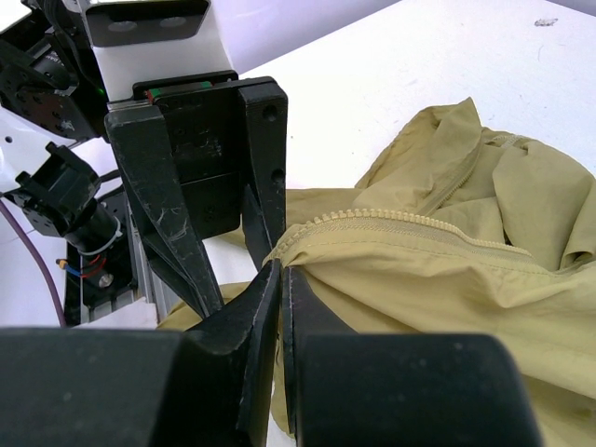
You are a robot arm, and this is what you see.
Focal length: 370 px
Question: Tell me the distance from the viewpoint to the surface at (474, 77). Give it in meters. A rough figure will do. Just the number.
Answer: 0.53

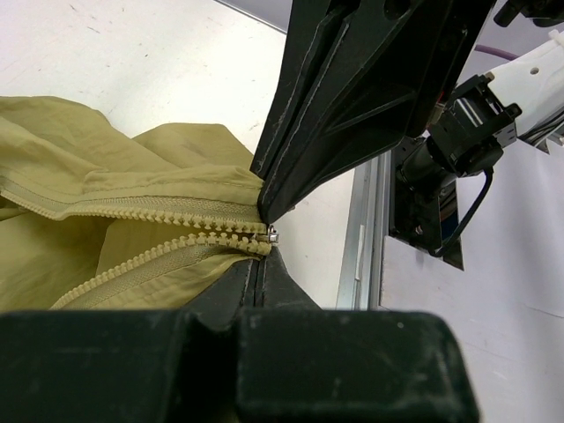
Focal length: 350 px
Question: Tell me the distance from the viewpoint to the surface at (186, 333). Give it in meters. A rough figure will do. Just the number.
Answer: 0.04

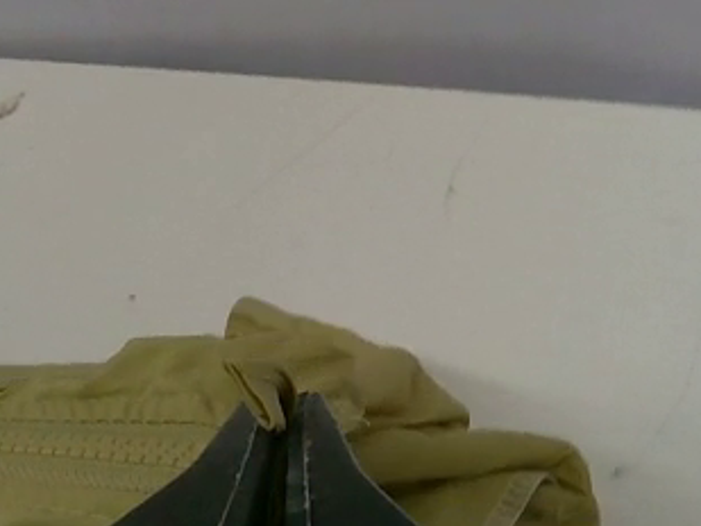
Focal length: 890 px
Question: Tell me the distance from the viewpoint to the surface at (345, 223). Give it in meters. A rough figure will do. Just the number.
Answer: 0.44

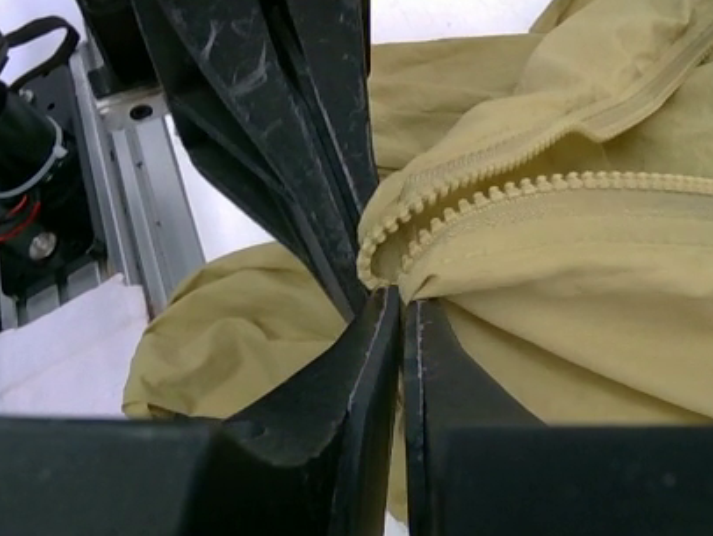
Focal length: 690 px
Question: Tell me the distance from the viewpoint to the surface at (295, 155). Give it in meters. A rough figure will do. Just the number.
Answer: 0.15

